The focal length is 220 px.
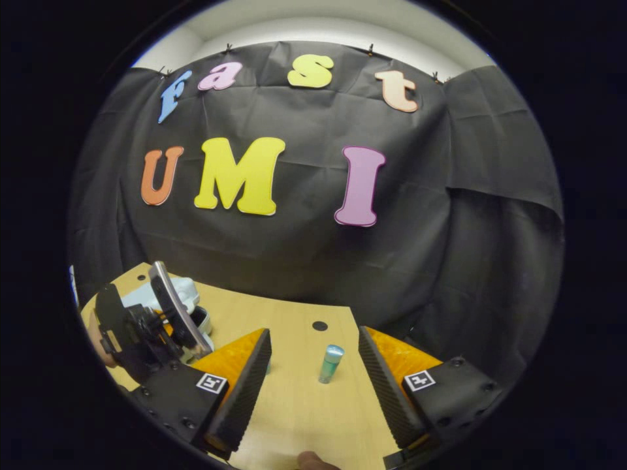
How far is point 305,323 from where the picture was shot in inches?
27.55

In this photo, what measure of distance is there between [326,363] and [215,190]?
754 millimetres

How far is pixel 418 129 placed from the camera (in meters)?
0.73

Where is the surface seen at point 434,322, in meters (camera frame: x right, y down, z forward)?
(0.577, 0.448, 0.814)

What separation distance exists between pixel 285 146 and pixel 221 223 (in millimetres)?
408

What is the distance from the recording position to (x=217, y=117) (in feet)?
2.32

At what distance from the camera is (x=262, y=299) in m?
0.82

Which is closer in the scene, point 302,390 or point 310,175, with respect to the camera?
point 302,390

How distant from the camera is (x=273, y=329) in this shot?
0.63 meters

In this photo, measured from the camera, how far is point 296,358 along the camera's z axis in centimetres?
51.1

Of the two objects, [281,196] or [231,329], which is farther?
[281,196]

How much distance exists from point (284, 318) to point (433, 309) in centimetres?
68.9

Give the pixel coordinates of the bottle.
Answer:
(330, 363)

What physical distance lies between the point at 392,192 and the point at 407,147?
22.9 centimetres

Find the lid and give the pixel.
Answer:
[185,290]

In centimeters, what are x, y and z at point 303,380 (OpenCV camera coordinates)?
(-2.4, 41.6, 42.6)

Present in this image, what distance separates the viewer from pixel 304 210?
0.76 meters

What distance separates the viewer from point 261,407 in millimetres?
309
